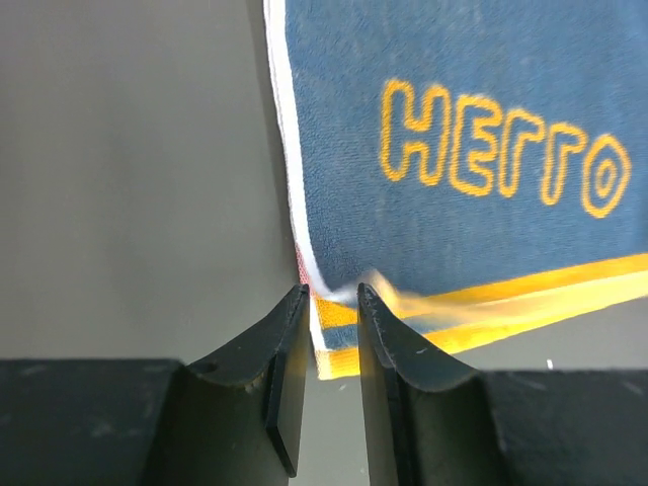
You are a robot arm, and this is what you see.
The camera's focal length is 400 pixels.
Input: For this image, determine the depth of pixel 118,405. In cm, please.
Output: 3 cm
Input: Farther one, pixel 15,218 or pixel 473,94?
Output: pixel 473,94
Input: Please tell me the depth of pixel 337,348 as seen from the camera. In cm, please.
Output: 19 cm
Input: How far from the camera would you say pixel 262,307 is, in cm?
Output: 18 cm
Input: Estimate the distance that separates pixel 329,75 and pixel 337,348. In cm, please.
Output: 13 cm
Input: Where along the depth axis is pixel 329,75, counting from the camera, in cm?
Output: 18 cm
